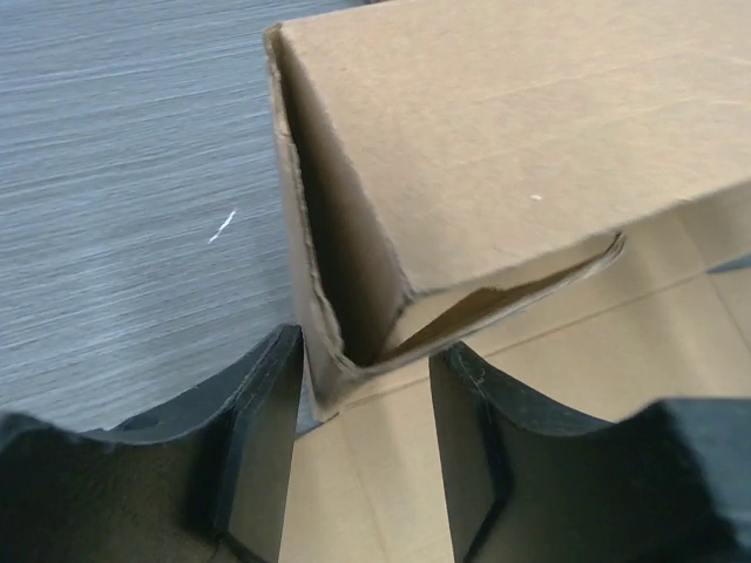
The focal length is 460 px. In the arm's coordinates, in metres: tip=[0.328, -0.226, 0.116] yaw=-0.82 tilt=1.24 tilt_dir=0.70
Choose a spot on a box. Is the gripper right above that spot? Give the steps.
Box: pixel (473, 153)
Spot straight below the gripper: (366, 340)
Gap right in the picture ~ 0.008 m
Gap up in the picture ~ 0.013 m
Picture right, in the arm's axes = (cos(yaw), sin(yaw)) = (cos(-0.82), sin(-0.82)) = (0.682, -0.731)
Picture up, in the arm's axes = (-sin(yaw), cos(yaw)) = (0.731, 0.682)
Move = gap right * picture right + gap up * picture up = 0.008 * (0.682, -0.731) + 0.013 * (0.731, 0.682) = (0.015, 0.003) m
Target = tip + move = (0.328, -0.226) + (0.015, 0.003) = (0.343, -0.223) m
Length of the move = sqrt(0.015**2 + 0.003**2) = 0.015 m
Lined up (within 0.02 m)? 0.015 < 0.02, so yes
